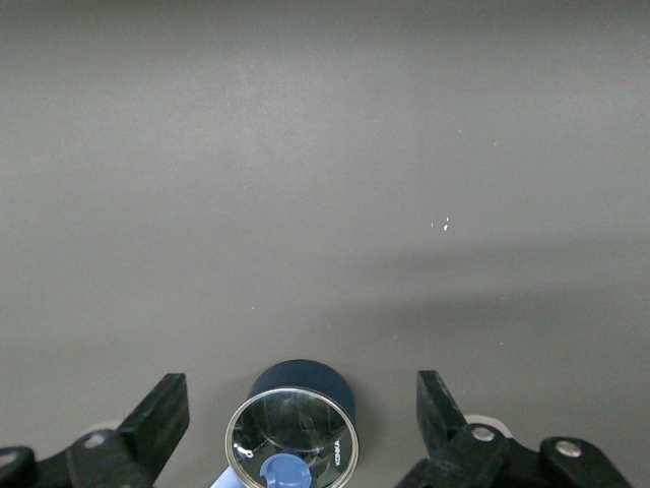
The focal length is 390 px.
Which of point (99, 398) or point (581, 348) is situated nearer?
point (581, 348)

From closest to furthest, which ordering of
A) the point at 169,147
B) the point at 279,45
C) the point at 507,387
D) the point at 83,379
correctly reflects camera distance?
the point at 279,45, the point at 169,147, the point at 507,387, the point at 83,379

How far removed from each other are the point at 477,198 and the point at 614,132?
182mm

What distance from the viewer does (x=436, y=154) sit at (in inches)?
19.82

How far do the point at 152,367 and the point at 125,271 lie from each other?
0.15 m

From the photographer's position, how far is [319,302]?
1.817 ft

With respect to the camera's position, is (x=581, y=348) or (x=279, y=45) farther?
(x=581, y=348)

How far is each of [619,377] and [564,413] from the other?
3.53 inches

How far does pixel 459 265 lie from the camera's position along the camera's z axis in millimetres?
531

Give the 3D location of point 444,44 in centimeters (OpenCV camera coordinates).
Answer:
(14.1, -24.9, 47.6)

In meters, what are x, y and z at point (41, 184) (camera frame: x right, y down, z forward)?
(-0.400, -0.089, 0.543)

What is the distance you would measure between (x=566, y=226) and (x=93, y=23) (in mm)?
662

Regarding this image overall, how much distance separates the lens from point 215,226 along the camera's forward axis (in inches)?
21.28

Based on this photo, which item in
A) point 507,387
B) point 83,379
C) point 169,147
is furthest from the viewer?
point 83,379

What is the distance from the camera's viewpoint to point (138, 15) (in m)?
0.49

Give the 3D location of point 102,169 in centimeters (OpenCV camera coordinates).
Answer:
(-30.9, -10.8, 53.4)

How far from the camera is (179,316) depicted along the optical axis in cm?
57.2

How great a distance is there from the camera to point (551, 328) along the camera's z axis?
54.1 centimetres

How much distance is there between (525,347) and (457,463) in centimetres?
52.9

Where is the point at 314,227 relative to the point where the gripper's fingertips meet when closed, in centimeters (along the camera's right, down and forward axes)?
(-0.8, -9.1, 36.8)

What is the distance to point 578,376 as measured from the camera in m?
0.55

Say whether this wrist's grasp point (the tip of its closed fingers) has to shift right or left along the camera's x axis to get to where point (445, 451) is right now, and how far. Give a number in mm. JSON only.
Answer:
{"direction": "right", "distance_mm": 40}

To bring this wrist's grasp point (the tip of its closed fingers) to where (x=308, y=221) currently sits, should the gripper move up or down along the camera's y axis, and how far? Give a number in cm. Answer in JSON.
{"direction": "up", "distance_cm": 9.9}

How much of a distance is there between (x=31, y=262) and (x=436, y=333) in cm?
59.2

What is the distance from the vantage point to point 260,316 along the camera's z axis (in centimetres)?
56.4

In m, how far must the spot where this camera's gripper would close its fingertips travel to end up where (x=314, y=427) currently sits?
0.42
